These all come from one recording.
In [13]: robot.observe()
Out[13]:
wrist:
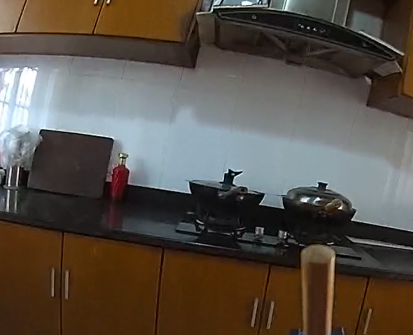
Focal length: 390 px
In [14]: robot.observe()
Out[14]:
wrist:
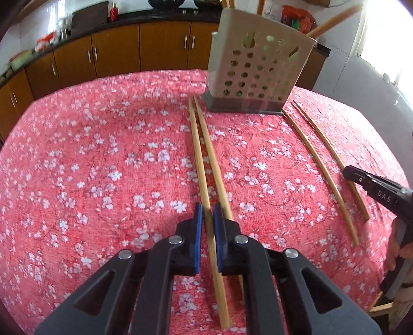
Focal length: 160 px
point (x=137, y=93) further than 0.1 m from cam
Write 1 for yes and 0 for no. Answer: 1
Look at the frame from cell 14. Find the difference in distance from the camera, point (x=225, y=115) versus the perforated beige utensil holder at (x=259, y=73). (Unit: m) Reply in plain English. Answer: Looks like 0.04 m.
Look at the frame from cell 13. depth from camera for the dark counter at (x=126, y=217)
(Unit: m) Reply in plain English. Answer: 1.50 m.
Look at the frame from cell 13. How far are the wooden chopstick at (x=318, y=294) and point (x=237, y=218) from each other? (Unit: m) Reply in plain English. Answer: I get 1.46 m.
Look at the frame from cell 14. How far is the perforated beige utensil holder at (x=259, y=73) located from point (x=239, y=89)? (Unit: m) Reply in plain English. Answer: Around 0.04 m, point to point.
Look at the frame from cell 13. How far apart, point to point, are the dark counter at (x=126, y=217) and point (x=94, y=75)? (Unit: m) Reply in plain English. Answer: About 0.81 m.
